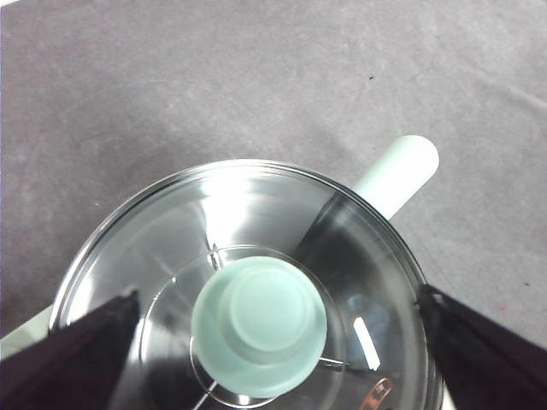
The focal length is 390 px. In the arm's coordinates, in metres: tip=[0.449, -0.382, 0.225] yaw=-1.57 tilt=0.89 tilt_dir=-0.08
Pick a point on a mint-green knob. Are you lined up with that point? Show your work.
Mint-green knob: at (259, 325)
Where the gripper would land if lowered straight down: (283, 298)
Error right in the picture ≈ -0.007 m
Error up in the picture ≈ -0.008 m
Picture right, in the arm's axes = (cos(yaw), sin(yaw)) = (cos(-1.57), sin(-1.57)) = (0.001, -1.000)
Picture up, in the arm's axes = (-sin(yaw), cos(yaw)) = (1.000, 0.001)
Move = error right × picture right + error up × picture up = -0.007 × (0.001, -1.000) + (-0.008) × (1.000, 0.001) = (-0.008, 0.007) m
New position = tip + move = (0.449, -0.382) + (-0.008, 0.007) = (0.441, -0.375) m
Distance to move = √((-0.008)² + 0.007²) = 0.011 m
Lined up (within 0.02 m)? 0.011 < 0.02, so yes
